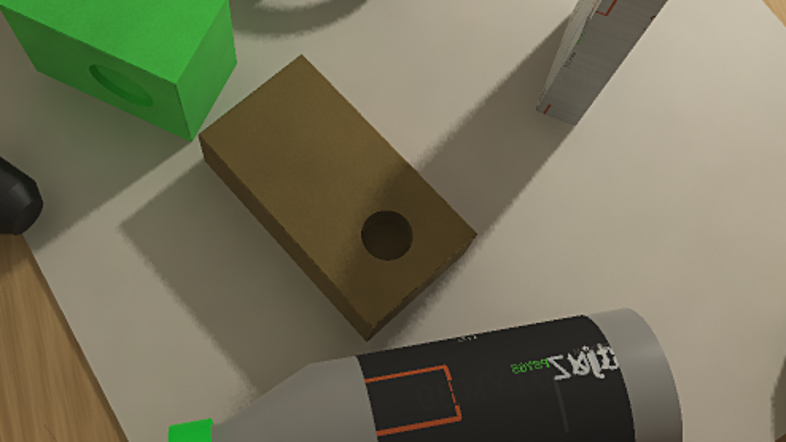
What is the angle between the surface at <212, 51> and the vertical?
~0°
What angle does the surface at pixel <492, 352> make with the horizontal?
~43°
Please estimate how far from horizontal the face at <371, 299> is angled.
~0°
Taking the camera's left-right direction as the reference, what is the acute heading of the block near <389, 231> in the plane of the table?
~47°
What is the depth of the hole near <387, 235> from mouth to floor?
~15 mm
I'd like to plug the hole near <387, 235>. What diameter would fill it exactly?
~18 mm
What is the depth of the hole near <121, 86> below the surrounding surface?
~3 mm
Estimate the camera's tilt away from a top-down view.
~18°
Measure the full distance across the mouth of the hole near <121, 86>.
~26 mm
